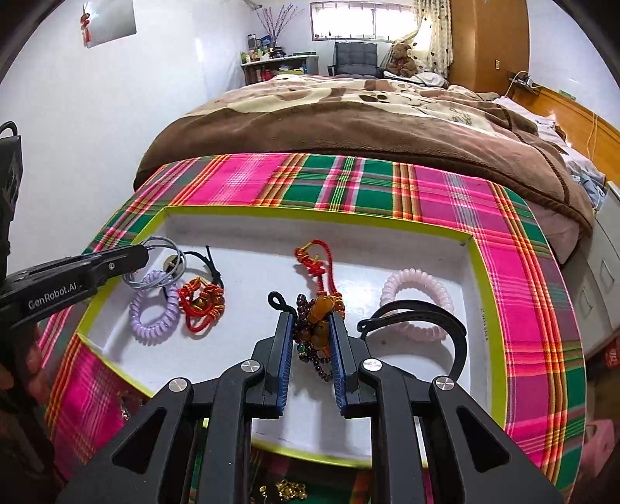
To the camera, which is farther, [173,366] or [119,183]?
[119,183]

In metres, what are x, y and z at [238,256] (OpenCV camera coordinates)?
(-0.058, -0.003, 0.193)

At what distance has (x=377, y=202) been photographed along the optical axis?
230 millimetres

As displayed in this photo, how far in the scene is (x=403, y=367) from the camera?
124 millimetres

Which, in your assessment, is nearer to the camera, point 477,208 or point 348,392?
point 348,392

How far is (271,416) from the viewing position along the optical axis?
62 mm

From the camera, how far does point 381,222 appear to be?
0.168 meters

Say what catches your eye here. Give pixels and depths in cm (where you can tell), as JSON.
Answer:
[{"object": "amber bead strand", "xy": [322, 310]}, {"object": "white box", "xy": [479, 271], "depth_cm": 13.4}, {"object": "red braided bracelet", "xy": [202, 302]}, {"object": "pink coil tie", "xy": [419, 299]}, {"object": "black strap", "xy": [426, 318], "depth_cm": 12.5}, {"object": "red knotted cord", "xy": [314, 264]}]

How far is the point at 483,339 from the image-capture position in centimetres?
11.3

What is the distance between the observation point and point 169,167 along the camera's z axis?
352mm

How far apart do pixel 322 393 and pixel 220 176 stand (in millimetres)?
294

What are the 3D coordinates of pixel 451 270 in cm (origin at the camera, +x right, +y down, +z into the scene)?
(11.2, 0.8, 16.3)

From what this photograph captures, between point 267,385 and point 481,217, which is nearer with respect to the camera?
point 267,385

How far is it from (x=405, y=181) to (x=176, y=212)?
25.5cm

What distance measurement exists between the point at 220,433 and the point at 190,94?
213.0 centimetres

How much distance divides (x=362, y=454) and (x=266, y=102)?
36.00 inches

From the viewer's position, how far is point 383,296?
15.4cm

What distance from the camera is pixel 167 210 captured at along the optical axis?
0.677ft
